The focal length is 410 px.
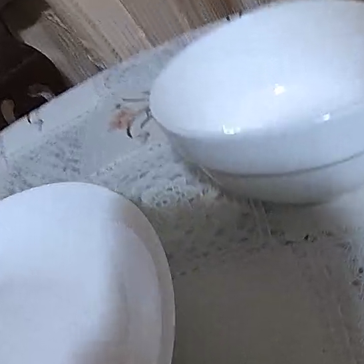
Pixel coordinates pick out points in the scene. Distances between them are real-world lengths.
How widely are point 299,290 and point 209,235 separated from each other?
0.170 feet

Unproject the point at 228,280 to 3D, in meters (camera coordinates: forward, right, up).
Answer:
(0.156, 0.018, -0.038)

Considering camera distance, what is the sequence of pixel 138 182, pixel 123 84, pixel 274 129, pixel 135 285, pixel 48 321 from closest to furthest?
pixel 274 129
pixel 135 285
pixel 48 321
pixel 138 182
pixel 123 84

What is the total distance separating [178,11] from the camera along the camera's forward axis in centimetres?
49.1

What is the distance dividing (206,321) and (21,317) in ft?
0.301

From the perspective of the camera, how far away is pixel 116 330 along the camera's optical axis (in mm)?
140

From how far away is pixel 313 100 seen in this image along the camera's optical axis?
197 mm

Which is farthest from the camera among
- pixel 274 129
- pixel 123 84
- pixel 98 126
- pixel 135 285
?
pixel 123 84

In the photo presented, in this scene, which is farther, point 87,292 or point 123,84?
point 123,84

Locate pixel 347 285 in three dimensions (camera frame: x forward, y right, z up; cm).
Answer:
(13.2, 5.9, -3.3)

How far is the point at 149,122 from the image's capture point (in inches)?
10.99

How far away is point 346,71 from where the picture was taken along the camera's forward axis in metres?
0.181

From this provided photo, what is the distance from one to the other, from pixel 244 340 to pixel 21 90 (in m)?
0.610

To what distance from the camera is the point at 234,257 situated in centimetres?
16.3

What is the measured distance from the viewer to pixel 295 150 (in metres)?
0.124

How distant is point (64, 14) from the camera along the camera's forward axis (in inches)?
19.02

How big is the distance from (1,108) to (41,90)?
0.267 ft

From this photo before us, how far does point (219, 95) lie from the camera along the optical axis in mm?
195

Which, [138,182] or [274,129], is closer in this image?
[274,129]

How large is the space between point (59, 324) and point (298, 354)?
99 millimetres

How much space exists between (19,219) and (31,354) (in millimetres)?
72

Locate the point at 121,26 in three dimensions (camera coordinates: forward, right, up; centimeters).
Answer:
(50.0, -6.9, 20.4)

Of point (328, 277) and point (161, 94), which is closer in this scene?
point (328, 277)
